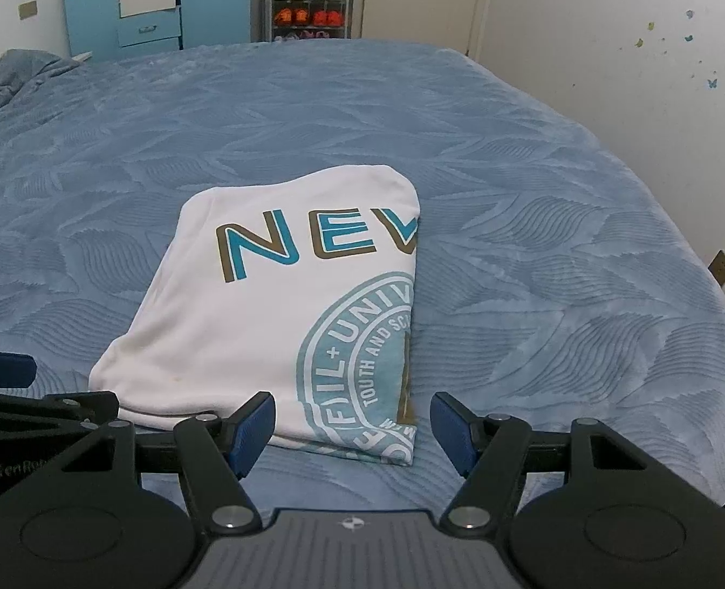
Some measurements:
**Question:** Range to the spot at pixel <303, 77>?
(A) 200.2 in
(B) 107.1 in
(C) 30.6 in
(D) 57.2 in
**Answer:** (C) 30.6 in

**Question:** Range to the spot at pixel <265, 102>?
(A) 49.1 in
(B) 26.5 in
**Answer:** (B) 26.5 in

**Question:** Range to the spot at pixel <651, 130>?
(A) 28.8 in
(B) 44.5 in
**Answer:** (B) 44.5 in

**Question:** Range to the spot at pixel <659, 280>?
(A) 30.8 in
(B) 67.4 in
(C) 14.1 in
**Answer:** (C) 14.1 in

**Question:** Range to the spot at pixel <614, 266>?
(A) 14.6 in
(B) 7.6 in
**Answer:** (A) 14.6 in

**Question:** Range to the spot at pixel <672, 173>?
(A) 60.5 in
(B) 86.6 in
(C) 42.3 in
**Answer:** (C) 42.3 in

